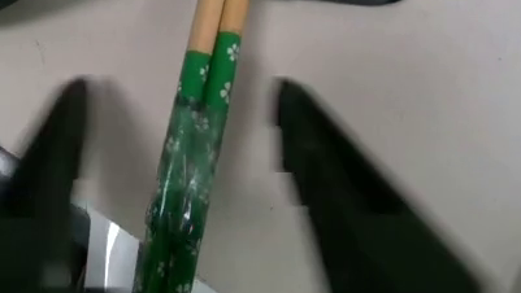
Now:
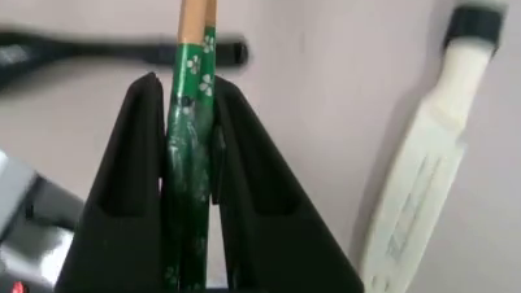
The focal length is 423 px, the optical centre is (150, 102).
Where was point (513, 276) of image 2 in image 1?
out of view
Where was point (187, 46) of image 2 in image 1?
moved
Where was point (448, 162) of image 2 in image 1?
out of view
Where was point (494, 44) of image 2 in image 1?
out of view
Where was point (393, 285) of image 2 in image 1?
out of view
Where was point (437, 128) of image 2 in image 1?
out of view
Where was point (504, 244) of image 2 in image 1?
out of view
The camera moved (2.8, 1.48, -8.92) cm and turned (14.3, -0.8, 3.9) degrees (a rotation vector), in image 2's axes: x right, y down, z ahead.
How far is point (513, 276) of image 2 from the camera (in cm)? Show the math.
Match in image 1: out of view, so can't triangulate
Depth by eye ≈ 19.5 cm
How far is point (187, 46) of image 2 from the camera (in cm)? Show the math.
Match in image 1: it moved, so can't triangulate
Depth by eye ≈ 11.0 cm
